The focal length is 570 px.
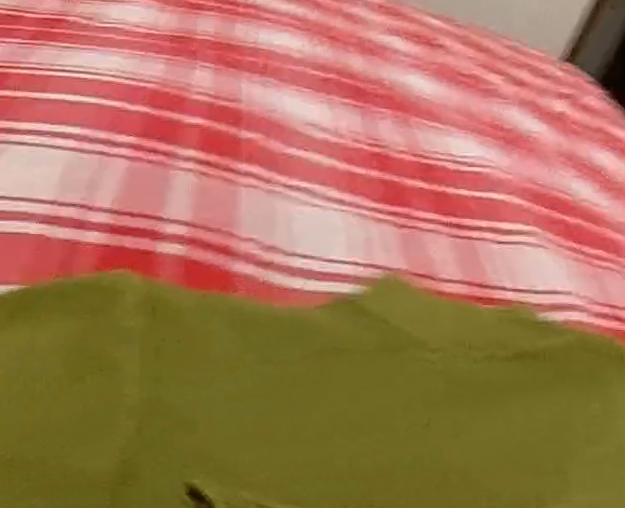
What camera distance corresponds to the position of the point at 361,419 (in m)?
0.21

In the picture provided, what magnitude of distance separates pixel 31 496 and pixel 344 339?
5.81 inches

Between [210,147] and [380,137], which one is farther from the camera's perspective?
[380,137]

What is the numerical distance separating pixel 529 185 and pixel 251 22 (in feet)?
1.08

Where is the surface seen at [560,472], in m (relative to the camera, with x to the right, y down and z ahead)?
(0.115, 0.090, 0.225)

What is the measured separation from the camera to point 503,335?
0.29 meters

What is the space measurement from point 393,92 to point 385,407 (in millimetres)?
404

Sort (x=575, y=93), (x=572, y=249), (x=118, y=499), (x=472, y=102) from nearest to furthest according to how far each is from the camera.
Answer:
(x=118, y=499) → (x=572, y=249) → (x=472, y=102) → (x=575, y=93)

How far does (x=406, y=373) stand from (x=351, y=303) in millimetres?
45

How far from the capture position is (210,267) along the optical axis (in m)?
0.26

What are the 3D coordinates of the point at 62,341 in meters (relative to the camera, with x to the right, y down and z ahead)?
(-0.089, 0.029, 0.188)

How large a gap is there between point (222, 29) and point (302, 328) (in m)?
0.41

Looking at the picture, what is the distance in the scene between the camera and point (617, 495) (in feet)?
0.74

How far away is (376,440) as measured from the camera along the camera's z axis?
0.21m

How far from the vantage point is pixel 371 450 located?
20.4 centimetres

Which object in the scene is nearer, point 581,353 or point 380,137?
point 581,353

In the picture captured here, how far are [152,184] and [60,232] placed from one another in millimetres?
64

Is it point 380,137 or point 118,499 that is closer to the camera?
point 118,499

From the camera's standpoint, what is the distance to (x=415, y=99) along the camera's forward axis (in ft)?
1.86

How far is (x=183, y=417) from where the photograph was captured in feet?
0.60

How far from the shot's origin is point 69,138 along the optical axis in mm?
299

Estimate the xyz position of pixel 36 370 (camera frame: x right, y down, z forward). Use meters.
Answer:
(-0.094, 0.037, 0.175)

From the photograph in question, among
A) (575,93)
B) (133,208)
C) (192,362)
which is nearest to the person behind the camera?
(192,362)
